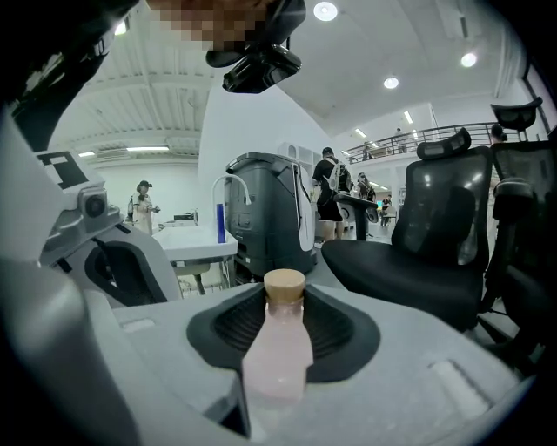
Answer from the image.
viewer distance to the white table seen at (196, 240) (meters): 0.58
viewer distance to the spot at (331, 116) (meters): 5.18
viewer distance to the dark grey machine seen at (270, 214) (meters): 0.93
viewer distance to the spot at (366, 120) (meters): 4.67
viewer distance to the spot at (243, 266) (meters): 1.07
